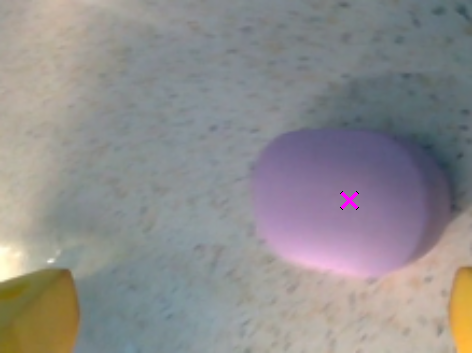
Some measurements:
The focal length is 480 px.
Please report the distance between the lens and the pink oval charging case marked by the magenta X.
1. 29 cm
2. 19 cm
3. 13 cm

3

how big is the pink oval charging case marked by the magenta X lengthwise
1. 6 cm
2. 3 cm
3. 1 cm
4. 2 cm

1

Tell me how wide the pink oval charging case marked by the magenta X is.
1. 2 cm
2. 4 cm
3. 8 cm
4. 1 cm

2

